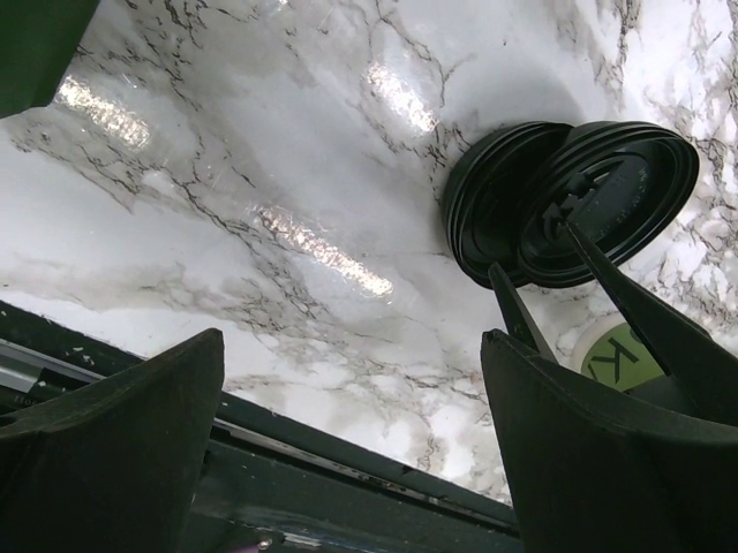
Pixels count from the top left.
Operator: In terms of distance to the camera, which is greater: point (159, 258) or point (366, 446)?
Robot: point (366, 446)
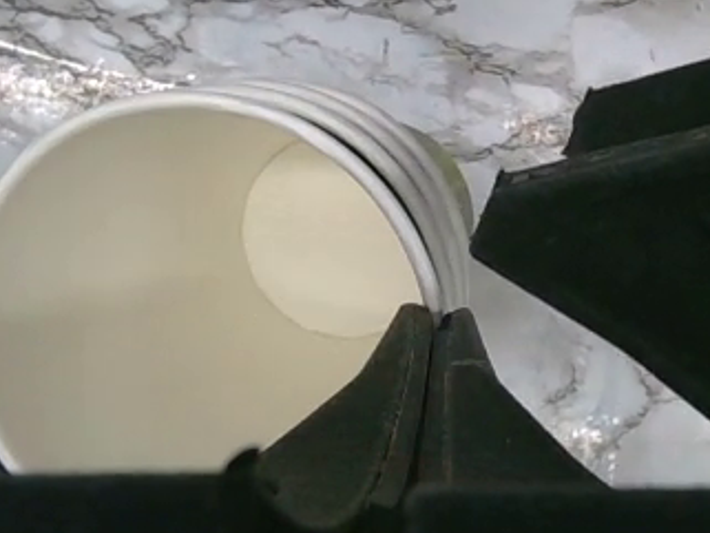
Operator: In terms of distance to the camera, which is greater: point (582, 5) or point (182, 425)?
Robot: point (582, 5)
